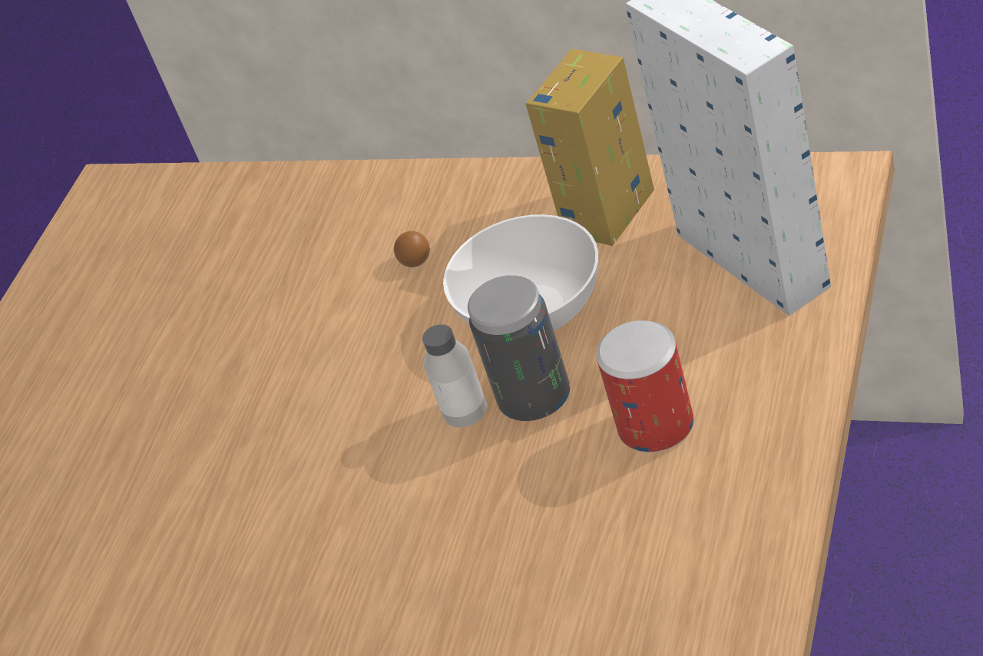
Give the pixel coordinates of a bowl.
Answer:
(531, 256)

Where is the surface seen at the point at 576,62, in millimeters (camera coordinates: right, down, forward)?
(88, -275, 1863)

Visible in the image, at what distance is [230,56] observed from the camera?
2.404m

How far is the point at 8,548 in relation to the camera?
71.52 inches

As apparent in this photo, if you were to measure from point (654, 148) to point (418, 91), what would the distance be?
0.319 meters

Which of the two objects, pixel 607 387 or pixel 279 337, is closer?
pixel 607 387

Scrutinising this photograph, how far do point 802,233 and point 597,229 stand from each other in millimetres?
262

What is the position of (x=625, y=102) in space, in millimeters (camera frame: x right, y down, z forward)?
(140, -235, 1876)

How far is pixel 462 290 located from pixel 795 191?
0.377 meters

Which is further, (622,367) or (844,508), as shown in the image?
(844,508)

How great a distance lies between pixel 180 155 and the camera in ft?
11.449

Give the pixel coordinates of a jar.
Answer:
[518, 348]

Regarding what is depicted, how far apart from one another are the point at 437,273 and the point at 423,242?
0.037 m

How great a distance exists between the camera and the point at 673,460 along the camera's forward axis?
1.686 metres

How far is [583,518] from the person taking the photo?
1.662 m

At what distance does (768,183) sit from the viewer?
1670 millimetres

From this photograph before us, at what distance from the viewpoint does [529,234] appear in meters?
1.907

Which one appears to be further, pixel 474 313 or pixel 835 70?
pixel 835 70

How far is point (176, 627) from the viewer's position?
1687 mm
